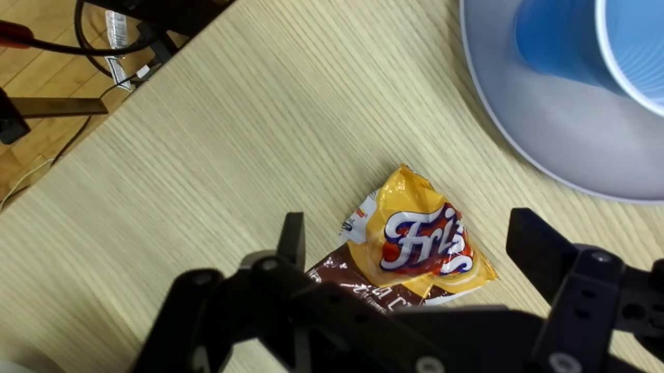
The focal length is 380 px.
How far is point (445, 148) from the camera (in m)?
0.261
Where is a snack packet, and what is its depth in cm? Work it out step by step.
Location: (406, 262)
Endpoints: (352, 213), (446, 301)
Size in the image = sqrt((446 - 352)^2 + (301 - 213)^2) = 129 px
Actual size: about 8.5 cm
Distance = focal length * actual size / size in the image = 380 * 8.5 / 129 = 25.0 cm
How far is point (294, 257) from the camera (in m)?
0.126
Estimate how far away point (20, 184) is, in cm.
112.9
